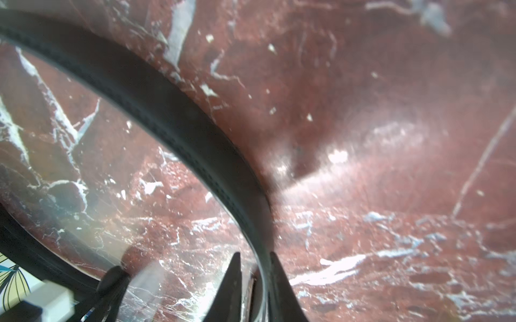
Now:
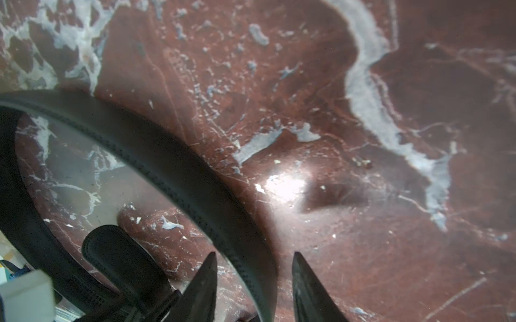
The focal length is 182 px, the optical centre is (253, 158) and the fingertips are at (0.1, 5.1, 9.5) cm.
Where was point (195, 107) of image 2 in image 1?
[101, 5]
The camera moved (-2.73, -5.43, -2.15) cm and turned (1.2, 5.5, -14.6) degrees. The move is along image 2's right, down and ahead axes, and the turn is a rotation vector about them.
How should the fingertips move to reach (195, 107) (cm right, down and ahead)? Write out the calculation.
In image 1: (101, 5)
Lens distortion: small
With the camera's turn undone = (101, 5) rotated by (-1.2, -5.5, 14.6) degrees = (120, -37)
Shift in y = -37 − 107 = -144 px
Pixels from centre = -37 − 158 = -195 px
Depth = (focal length × move down − pixels from centre × move ahead) ÷ shift = (182 × (-5.43) − (-195) × (-2.15)) ÷ (-144) = (-988.26 − 419.25) ÷ (-144) = -1407.51 ÷ (-144) = 9.8 cm
Right of the camera = (x − centre x) × depth ÷ focal length = (195 − 253) × 9.8 ÷ 182 = -3.1 cm
Down from the camera = (y − centre y) × depth ÷ focal length = (107 − 158) × 9.8 ÷ 182 = -2.7 cm
Offset = (right, down, depth) − fingertips = (-3.1, -2.7, 9.8) − (0.1, 5.1, 9.5) = (-3.2, -7.8, 0.3) cm
If I closed now, would that point be between the fingertips? no
